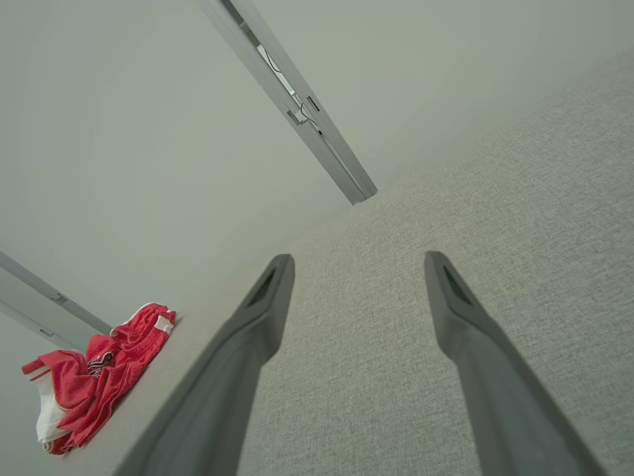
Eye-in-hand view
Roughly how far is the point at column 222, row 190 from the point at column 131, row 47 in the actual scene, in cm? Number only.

33.3

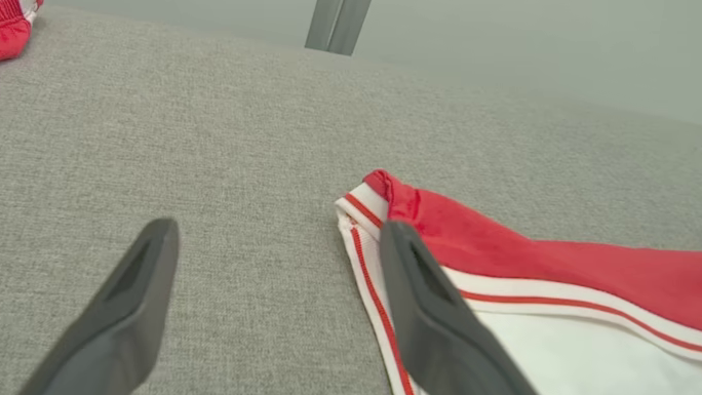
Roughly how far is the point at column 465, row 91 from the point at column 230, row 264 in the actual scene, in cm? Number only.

30.3

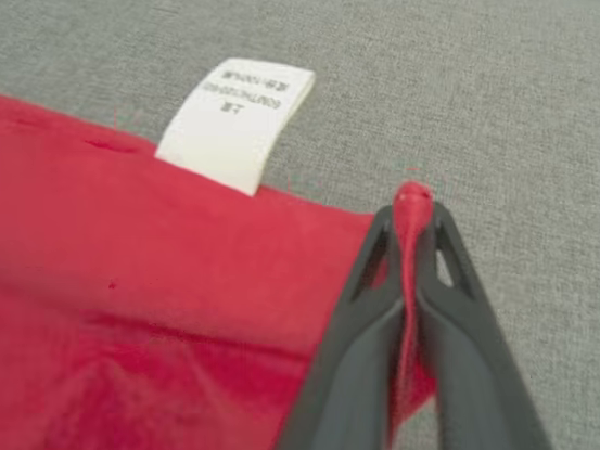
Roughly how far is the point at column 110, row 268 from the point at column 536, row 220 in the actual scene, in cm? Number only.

13.7

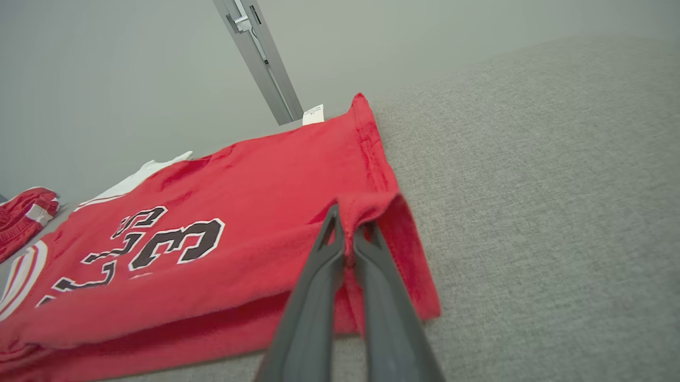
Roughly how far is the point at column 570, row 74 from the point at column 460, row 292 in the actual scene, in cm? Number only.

25.1

